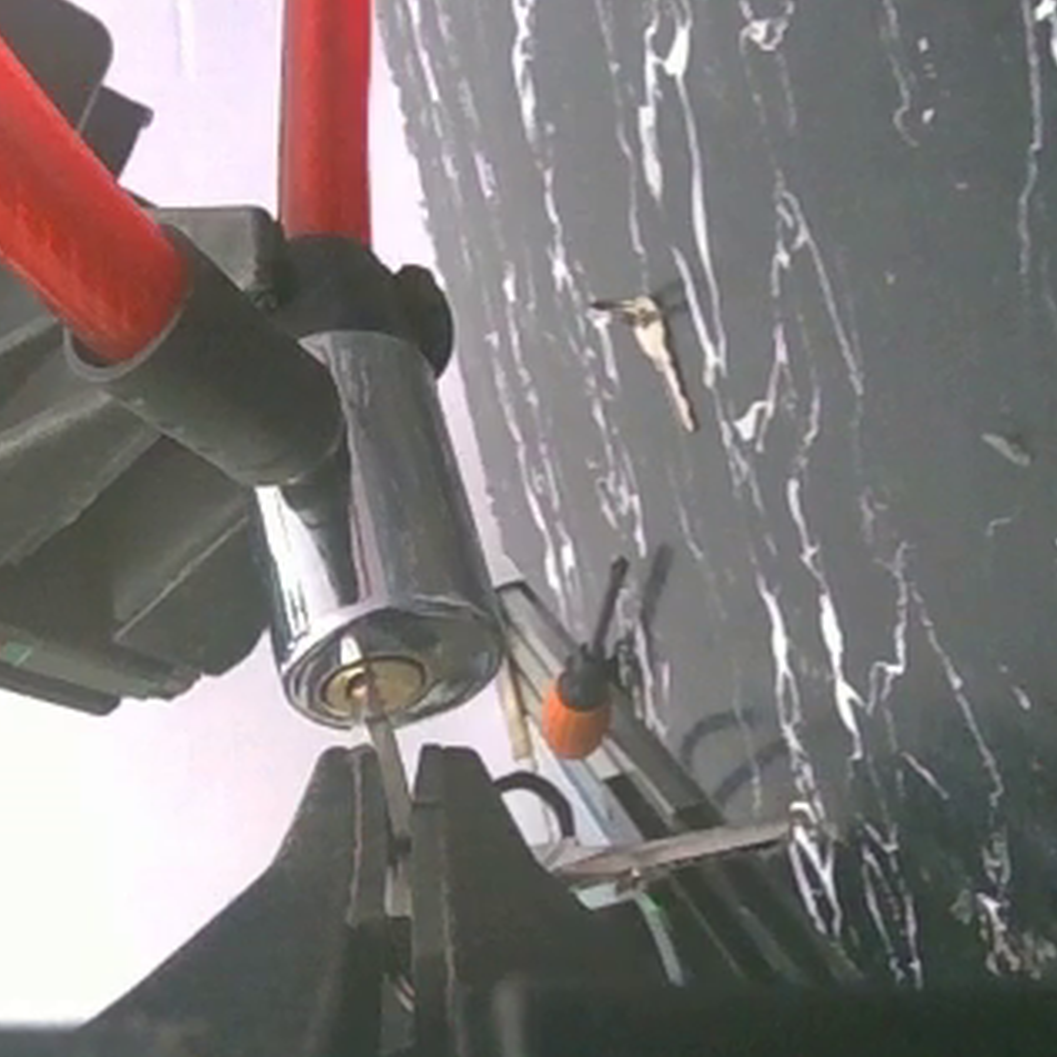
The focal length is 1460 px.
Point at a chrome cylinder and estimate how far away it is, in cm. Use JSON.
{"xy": [382, 603], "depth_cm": 14.8}
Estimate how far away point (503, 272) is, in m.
0.509
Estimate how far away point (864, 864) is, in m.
0.306
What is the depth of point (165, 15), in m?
0.668
